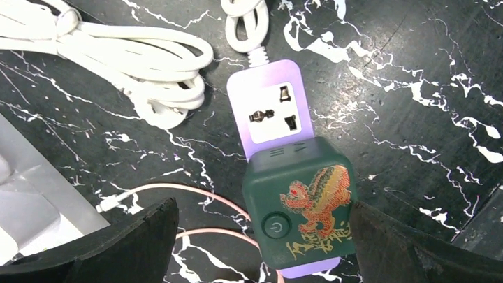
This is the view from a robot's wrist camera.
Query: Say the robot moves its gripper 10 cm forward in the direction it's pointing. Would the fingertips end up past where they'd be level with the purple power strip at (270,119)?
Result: Yes.
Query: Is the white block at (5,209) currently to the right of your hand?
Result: No.
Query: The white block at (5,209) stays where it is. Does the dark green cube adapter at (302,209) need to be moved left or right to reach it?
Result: Left.
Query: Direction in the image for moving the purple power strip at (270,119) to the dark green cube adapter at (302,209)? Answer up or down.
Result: Down.
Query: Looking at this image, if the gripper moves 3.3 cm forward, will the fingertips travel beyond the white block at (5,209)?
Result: Yes.
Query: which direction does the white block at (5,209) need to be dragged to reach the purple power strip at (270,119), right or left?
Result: Right.
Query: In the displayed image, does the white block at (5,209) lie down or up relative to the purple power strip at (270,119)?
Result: Down.
